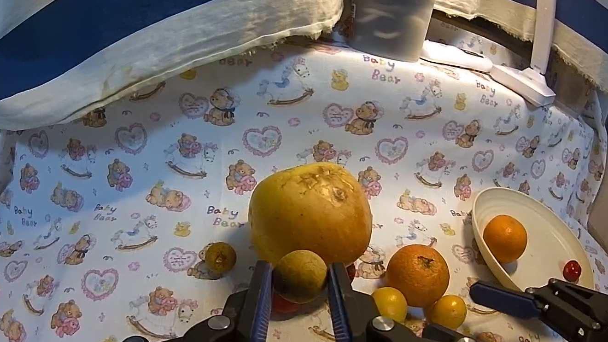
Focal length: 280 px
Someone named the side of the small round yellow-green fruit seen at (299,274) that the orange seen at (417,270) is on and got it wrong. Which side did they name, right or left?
left
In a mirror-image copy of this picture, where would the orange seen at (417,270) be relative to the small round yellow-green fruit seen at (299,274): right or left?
left
